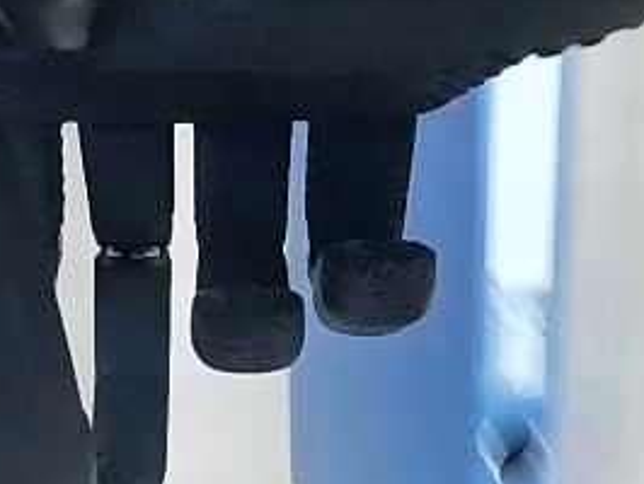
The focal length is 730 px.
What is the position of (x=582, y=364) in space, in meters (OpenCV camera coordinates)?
(0.095, 0.046, 0.286)

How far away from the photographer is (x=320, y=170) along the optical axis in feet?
0.44

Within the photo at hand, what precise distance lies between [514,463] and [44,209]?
0.27 m

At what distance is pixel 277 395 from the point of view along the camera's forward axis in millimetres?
488

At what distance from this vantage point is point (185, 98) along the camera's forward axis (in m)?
0.08

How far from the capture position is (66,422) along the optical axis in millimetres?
70

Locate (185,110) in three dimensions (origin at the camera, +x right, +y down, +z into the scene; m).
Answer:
(-0.016, -0.015, 0.085)

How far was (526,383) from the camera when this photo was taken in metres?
0.31

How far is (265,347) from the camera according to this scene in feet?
0.45

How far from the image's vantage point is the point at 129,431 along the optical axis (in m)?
0.13

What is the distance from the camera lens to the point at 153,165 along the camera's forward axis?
125 millimetres

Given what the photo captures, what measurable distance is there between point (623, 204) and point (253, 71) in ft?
0.73

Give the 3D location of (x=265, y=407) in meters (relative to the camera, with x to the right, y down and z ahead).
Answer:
(-0.038, 0.112, 0.485)

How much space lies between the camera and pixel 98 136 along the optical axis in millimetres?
118

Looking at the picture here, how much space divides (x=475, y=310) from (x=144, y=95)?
25.4 cm

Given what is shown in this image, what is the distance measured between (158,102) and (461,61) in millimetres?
31

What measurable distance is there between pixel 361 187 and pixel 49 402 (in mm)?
79
